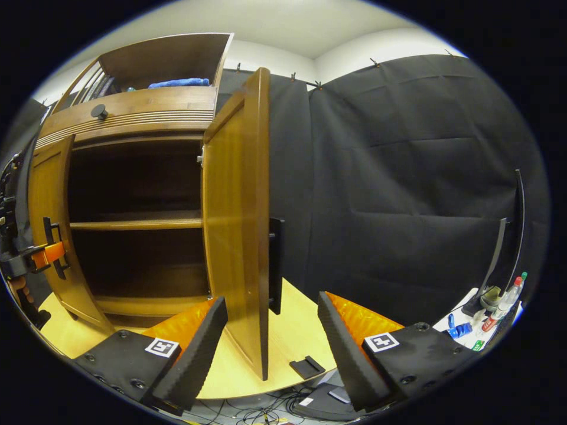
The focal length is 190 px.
Question: For the log: distance between the wall at <407, 177> and point <250, 175>? No need to be exact.
Answer: 84 cm

Question: For the log: distance between the shelf at <136, 224> and point <213, 84>? No need to be exact.
Answer: 46 cm

Question: For the log: distance between the desk at <295, 336> and point <120, 289>? No need to be exact.
Answer: 61 cm

Question: For the log: distance between point <418, 242> and point <314, 290>? No need to be exact.
Answer: 78 cm

